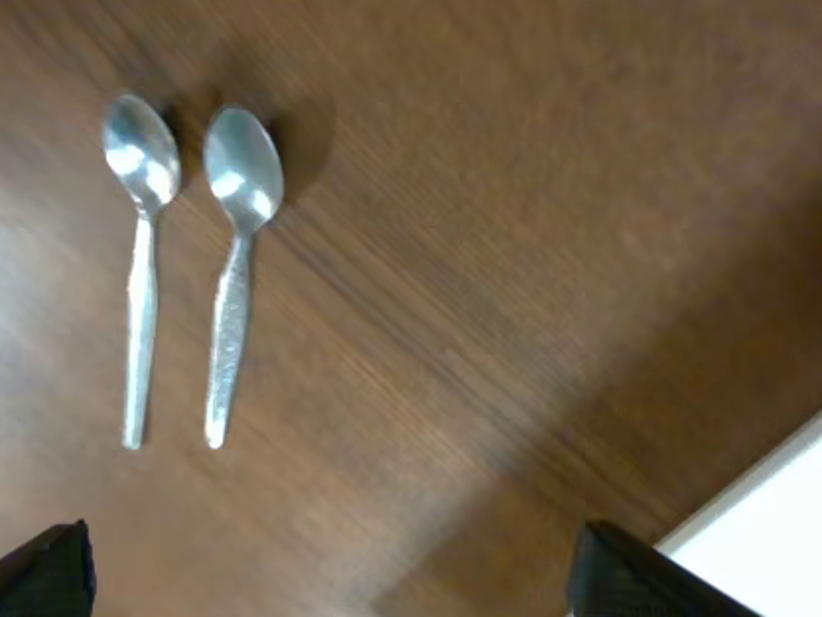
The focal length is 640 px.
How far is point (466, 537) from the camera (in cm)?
24.9
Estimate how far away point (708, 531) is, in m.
0.229
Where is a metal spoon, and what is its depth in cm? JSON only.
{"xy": [243, 162], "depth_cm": 20.9}
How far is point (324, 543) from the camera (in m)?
0.262
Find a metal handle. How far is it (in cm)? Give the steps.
Position in the image: (235, 280)
Endpoints: (220, 447), (238, 234)
Span in pixels = √((238 - 220)² + (447 - 234)²) = 214 px
True span ≈ 8.6 cm
Distance = focal length × true span / span in pixels = 640 × 8.6 / 214 = 25.7 cm
